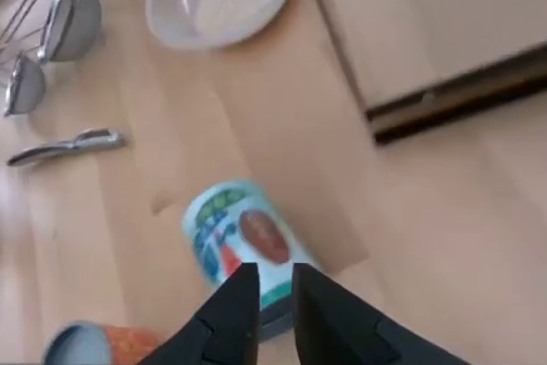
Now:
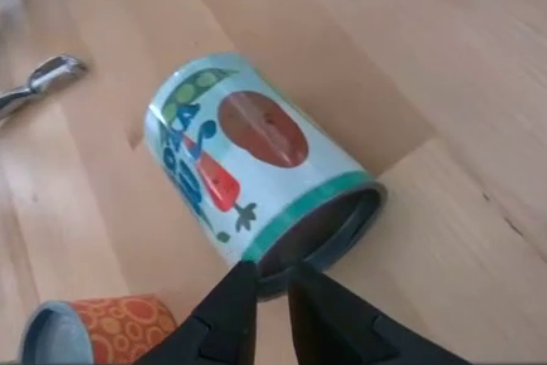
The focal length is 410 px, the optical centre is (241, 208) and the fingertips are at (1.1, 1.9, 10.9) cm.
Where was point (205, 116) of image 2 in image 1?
[230, 219]
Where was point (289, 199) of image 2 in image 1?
[275, 285]
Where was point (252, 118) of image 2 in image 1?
[260, 228]
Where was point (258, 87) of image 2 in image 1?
[265, 208]
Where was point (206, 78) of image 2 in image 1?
[233, 195]
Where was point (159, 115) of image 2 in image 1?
[197, 210]
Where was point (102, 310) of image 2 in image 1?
[118, 334]
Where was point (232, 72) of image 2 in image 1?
[249, 194]
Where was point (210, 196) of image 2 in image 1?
[225, 272]
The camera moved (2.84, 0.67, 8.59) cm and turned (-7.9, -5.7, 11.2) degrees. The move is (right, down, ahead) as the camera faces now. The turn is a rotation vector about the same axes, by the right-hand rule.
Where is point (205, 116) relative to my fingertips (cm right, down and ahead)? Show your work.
In image 1: (230, 219)
Lens distortion: small
Corrected for the turn = (230, 219) rotated by (7.9, 5.7, -11.2) degrees = (268, 160)
Parallax in x = 268 - 205 = 63 px
Pixels from centre = 268 - 241 = 27 px
Depth = (focal length × move right - pixels from centre × move ahead) / parallax = (410 × 2.84 - 27 × 8.59) / 63 = (1164.4 - 231.93) / 63 = 932.47 / 63 = 14.8 cm
Right of the camera = (x - centre x) × depth / focal length = (205 - 241) × 14.8 / 410 = -1.3 cm
Down from the camera = (y - centre y) × depth / focal length = (116 - 208) × 14.8 / 410 = -3.3 cm
Offset = (right, down, depth) - fingertips = (-1.3, -3.3, 14.8) - (1.1, 1.9, 10.9) = (-2.4, -5.2, 3.9) cm
Between the fingers? no
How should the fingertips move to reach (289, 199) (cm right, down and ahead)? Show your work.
In image 1: (275, 285)
Lens distortion: small
Corrected for the turn = (275, 285) rotated by (7.9, 5.7, -11.2) degrees = (324, 217)
Parallax in x = 324 - 289 = 35 px
Pixels from centre = 324 - 241 = 83 px
Depth = (focal length × move right - pixels from centre × move ahead) / parallax = (410 × 2.84 - 83 × 8.59) / 35 = (1164.4 - 712.97) / 35 = 451.43 / 35 = 12.9 cm
Right of the camera = (x - centre x) × depth / focal length = (289 - 241) × 12.9 / 410 = 1.5 cm
Down from the camera = (y - centre y) × depth / focal length = (199 - 208) × 12.9 / 410 = -0.3 cm
Offset = (right, down, depth) - fingertips = (1.5, -0.3, 12.9) - (1.1, 1.9, 10.9) = (0.4, -2.2, 2.0) cm
Between the fingers? no
